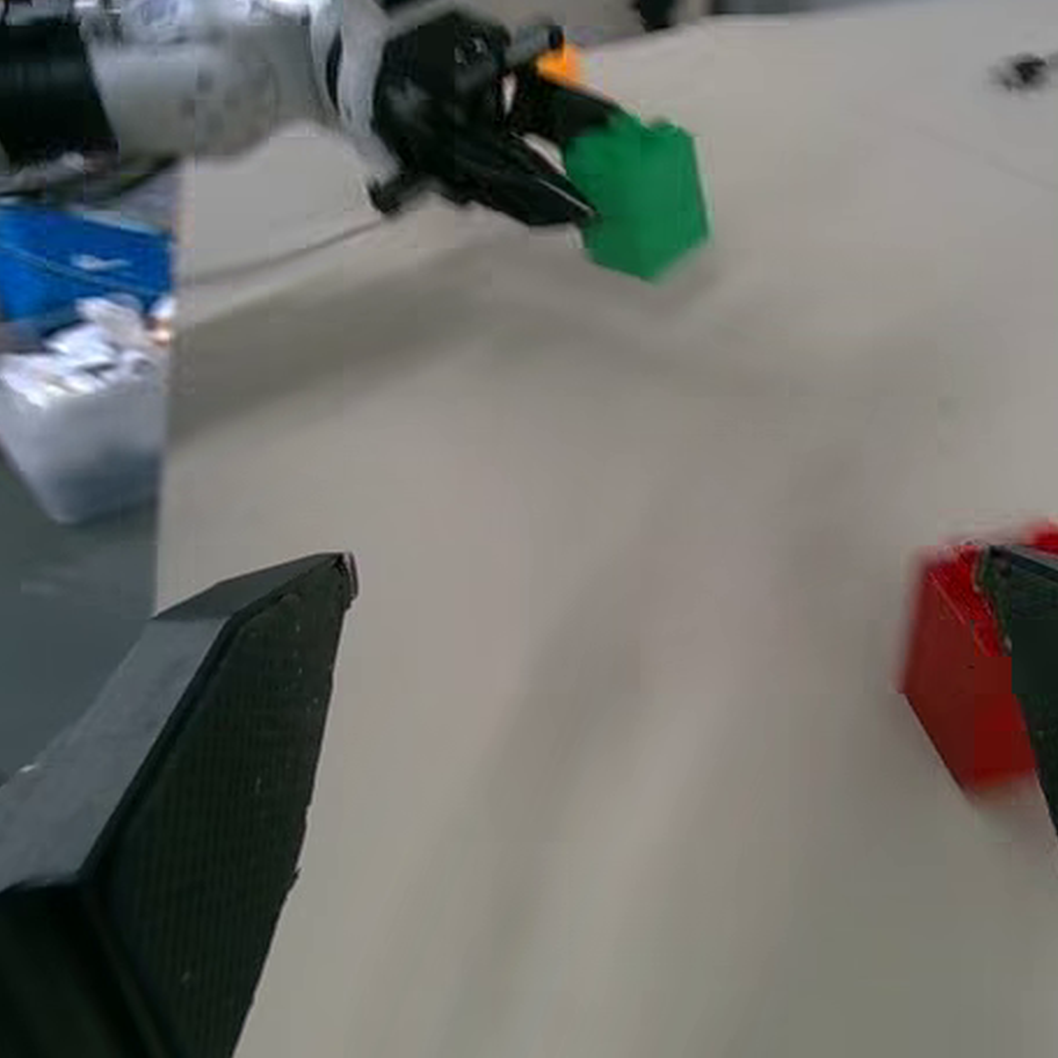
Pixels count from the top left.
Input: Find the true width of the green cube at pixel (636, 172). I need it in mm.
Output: 45
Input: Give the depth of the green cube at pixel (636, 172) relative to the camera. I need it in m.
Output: 0.349
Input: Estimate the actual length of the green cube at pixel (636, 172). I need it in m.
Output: 0.063
